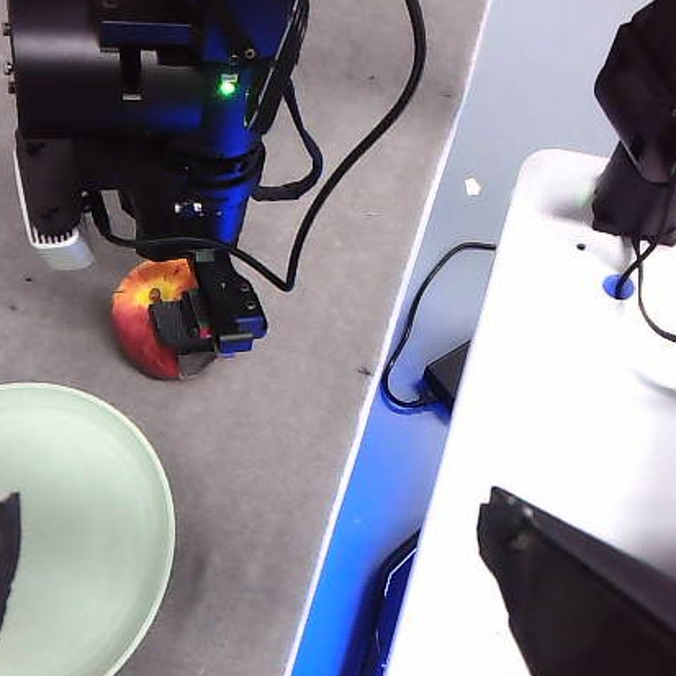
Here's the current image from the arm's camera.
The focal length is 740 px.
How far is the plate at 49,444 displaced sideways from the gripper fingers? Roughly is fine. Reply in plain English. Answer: Around 13 cm to the left.
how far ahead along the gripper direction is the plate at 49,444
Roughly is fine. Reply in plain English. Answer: 31 cm or so.
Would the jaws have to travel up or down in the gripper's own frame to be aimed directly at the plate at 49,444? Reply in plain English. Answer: It's down.
